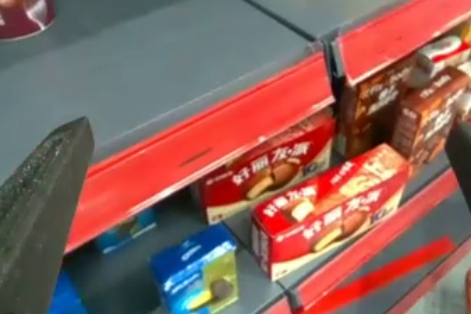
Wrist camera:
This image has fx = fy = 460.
Q: Guess how far the blue box is from the lens.
A: around 53.1 centimeters
Q: How wide is the blue box where the fingers would close on it?
A: around 9.8 centimeters
